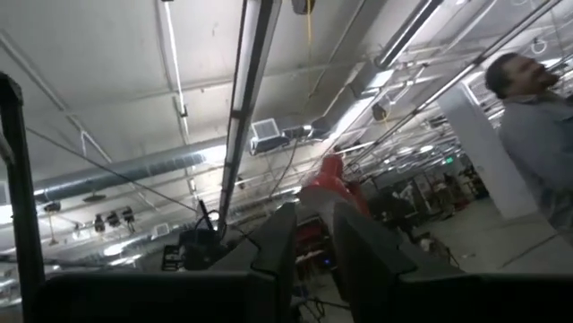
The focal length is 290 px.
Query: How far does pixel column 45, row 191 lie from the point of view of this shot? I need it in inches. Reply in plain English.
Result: In camera coordinates, pixel column 45, row 191 has a depth of 101.8 in.
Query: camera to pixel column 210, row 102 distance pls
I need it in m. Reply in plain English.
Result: From where the picture was taken, pixel column 210, row 102 is about 2.437 m away.
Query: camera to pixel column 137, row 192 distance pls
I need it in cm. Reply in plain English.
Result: The distance from the camera to pixel column 137, row 192 is 347.9 cm.
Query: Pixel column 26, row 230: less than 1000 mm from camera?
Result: Yes.
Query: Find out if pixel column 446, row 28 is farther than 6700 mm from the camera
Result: No.
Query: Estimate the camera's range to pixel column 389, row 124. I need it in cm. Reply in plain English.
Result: The distance between the lens and pixel column 389, row 124 is 420.5 cm.
